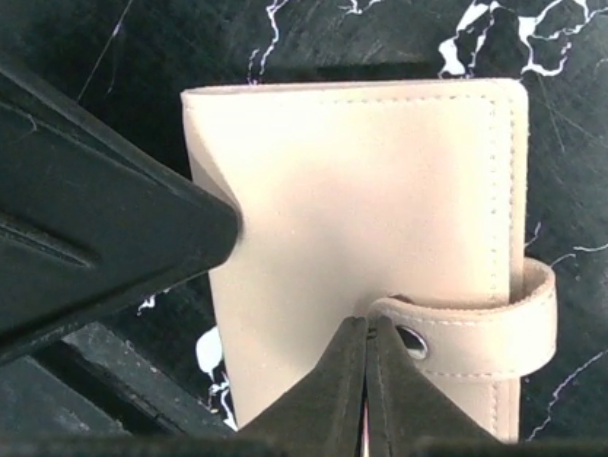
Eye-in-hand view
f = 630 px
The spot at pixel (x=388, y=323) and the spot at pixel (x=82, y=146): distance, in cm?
7.0
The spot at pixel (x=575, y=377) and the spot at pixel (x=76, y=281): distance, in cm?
11.9
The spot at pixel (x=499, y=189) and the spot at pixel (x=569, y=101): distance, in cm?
2.6
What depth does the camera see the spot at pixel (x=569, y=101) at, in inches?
5.2
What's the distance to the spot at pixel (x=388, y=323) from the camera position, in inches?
5.3
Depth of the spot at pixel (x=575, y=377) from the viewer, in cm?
15.4
